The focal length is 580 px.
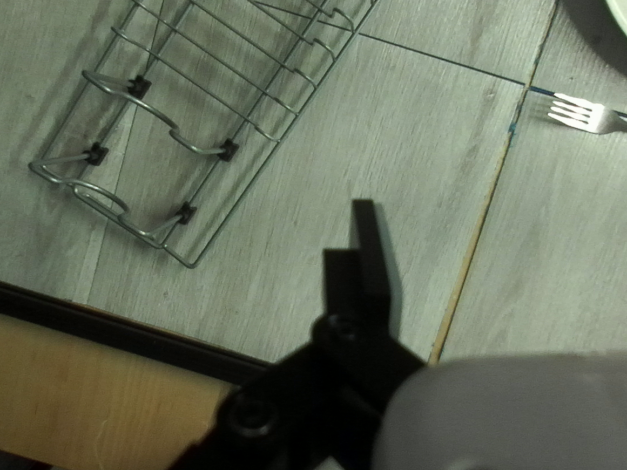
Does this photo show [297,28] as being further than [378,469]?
Yes

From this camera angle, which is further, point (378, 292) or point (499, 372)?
point (378, 292)

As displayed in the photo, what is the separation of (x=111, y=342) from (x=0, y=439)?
15.7 centimetres

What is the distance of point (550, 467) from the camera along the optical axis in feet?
0.219

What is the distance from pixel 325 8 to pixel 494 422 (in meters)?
0.457

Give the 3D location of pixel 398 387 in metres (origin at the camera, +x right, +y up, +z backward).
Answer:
(0.013, -0.023, -0.088)

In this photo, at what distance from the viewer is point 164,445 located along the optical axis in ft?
1.782

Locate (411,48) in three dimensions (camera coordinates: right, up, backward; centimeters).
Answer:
(8.1, 15.5, -48.3)

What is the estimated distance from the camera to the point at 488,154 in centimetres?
49.3

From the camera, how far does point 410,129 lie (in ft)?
1.614

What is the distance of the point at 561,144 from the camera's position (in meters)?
0.490

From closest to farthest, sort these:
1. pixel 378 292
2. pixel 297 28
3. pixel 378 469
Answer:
pixel 378 469, pixel 378 292, pixel 297 28

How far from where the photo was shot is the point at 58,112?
49.8cm

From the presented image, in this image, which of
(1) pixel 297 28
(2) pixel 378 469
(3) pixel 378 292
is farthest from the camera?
(1) pixel 297 28

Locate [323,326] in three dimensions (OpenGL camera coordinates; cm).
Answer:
(0.2, -1.7, -10.7)

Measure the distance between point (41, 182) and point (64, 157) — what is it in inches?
1.28

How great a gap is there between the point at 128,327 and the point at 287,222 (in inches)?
6.66

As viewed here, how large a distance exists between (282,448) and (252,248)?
0.421 meters

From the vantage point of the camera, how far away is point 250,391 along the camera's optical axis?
0.326 ft

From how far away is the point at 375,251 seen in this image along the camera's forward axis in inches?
4.77

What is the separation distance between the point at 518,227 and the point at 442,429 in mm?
461

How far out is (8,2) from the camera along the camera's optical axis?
0.485 m

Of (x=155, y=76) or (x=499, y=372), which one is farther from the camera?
(x=155, y=76)
